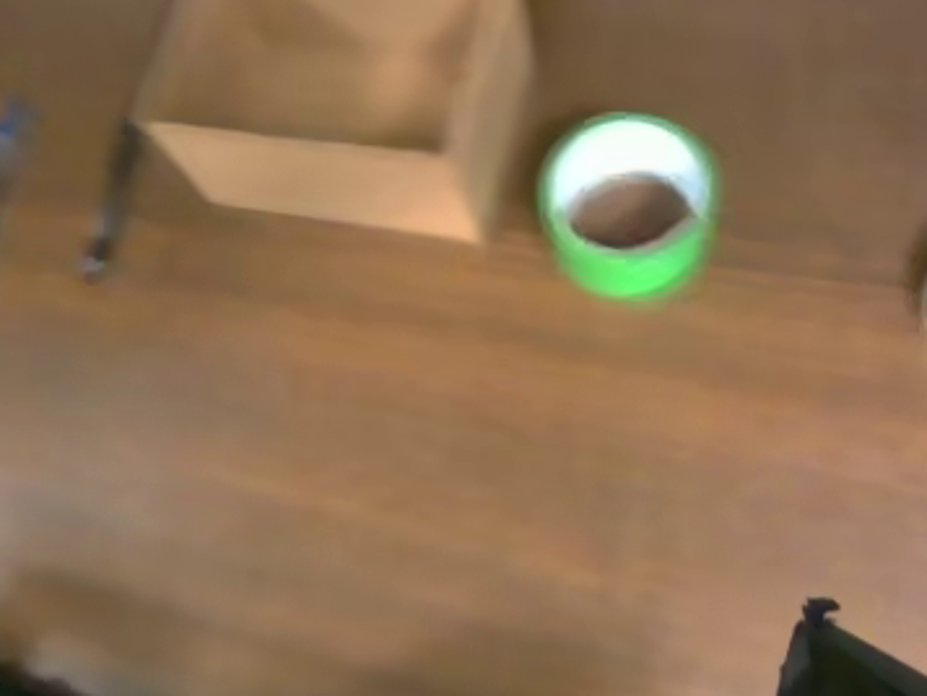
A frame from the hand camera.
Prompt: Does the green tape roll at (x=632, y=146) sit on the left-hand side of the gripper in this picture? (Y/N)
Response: N

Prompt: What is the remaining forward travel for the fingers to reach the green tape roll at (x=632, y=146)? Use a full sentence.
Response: Measured along the approach axis, the fingertips are short of the green tape roll at (x=632, y=146) by 417 millimeters.

